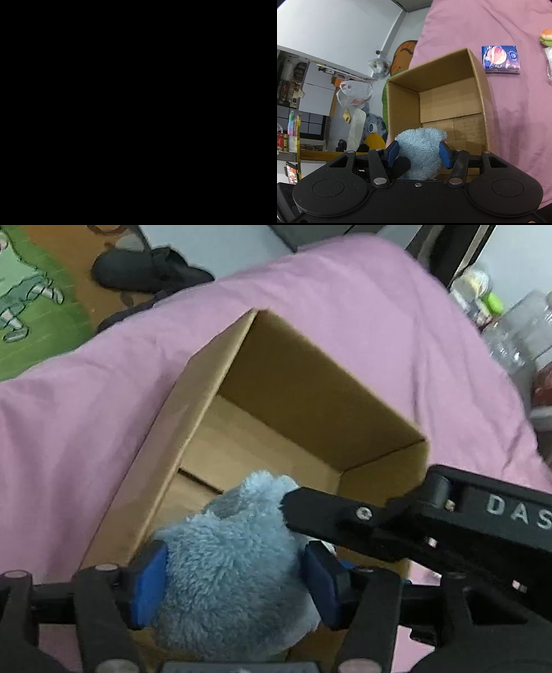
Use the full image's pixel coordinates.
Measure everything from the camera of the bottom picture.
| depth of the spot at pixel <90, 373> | 25.1 centimeters |
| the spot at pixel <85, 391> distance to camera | 24.4 centimeters |
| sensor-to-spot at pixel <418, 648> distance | 33.8 centimeters |
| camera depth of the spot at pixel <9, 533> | 18.8 centimeters |
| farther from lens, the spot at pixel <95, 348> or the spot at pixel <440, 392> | the spot at pixel <440, 392> |
